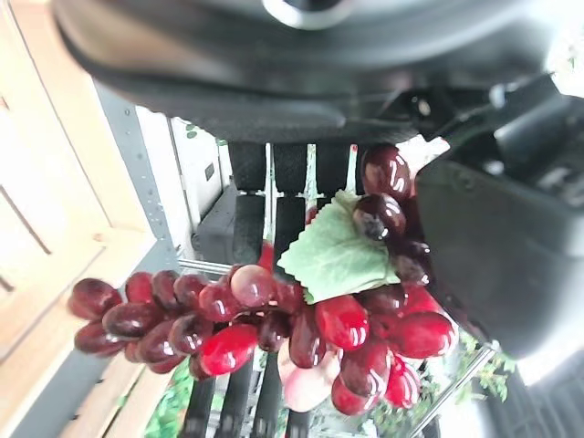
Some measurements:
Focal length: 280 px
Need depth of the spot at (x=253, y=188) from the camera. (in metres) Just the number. 0.116
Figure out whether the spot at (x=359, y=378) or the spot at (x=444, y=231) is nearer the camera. spot at (x=444, y=231)
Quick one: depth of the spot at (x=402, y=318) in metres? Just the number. 0.105
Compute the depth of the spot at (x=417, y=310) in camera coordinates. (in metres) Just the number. 0.105
